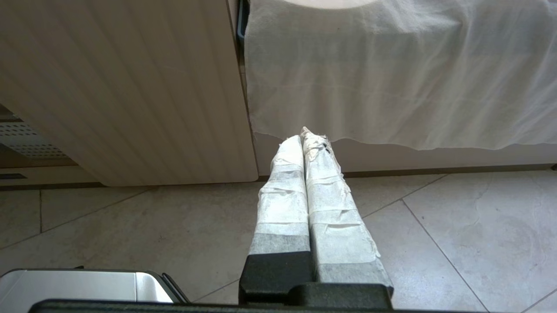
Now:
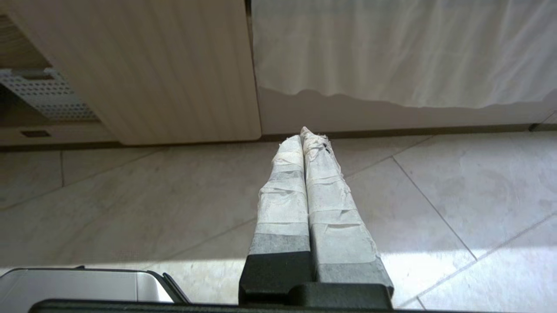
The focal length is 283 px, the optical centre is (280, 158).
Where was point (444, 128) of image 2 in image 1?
[458, 168]
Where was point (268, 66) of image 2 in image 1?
[265, 114]
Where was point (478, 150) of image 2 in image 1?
[496, 191]
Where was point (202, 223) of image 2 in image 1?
[192, 278]
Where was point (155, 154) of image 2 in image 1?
[142, 194]
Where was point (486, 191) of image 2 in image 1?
[507, 240]
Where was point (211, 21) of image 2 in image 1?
[198, 72]
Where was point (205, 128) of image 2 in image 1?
[196, 171]
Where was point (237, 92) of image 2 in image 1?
[230, 139]
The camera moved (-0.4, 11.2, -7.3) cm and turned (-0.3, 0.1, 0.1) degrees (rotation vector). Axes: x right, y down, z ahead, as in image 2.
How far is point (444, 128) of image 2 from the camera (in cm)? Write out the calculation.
Match in image 1: (458, 168)
Lens distortion: small
Corrected for the turn = (458, 168) rotated by (0.3, -0.1, -0.1) degrees = (457, 166)
Parallax in y = 166 − 128 = 38 px
Pixels from centre = 166 − 158 = 8 px
Depth = (focal length × move down − pixels from centre × move ahead) / parallax = (283 × 11.2 − 8 × (-7.3)) / 38 = (3169.6 − (-58.4)) / 38 = 3228 / 38 = 84.9 cm
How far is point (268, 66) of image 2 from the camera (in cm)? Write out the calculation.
Match in image 1: (265, 114)
Lens distortion: small
Corrected for the turn = (265, 114) rotated by (0.3, -0.1, -0.1) degrees = (264, 113)
Parallax in y = 113 − 66 = 47 px
Pixels from centre = 113 − 158 = -45 px
Depth = (focal length × move down − pixels from centre × move ahead) / parallax = (283 × 11.2 − (-45) × (-7.3)) / 47 = (3169.6 − 328.5) / 47 = 2841.1 / 47 = 60.4 cm
